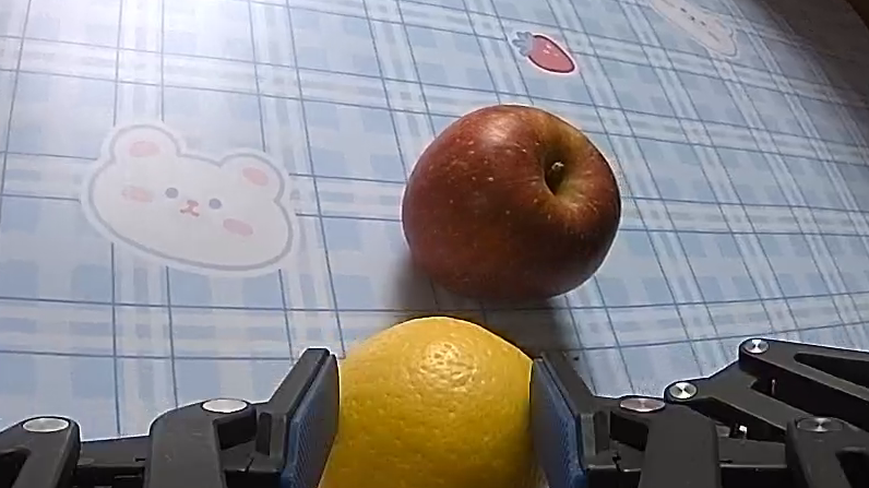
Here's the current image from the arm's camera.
If both were identical tools, which would look larger to this wrist camera, the dimpled yellow lemon or the apple? the dimpled yellow lemon
If the image is read out row by row starting from the top, is the apple reached before the dimpled yellow lemon? yes
To get the dimpled yellow lemon sharp after focusing on the apple, would the focus have to move closer in? yes
